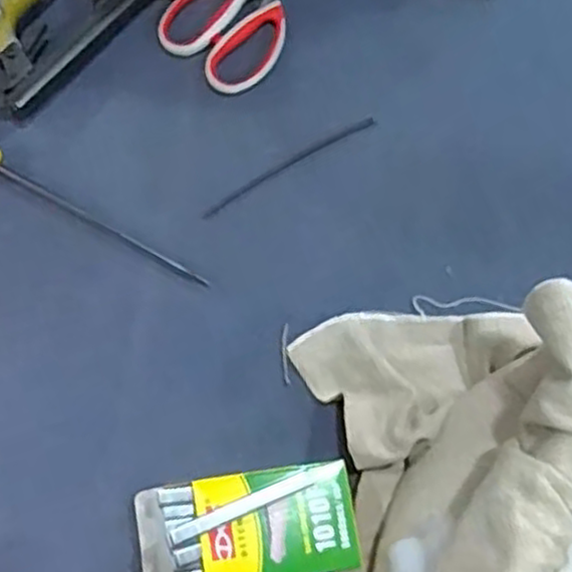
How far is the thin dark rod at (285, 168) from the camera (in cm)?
61.9
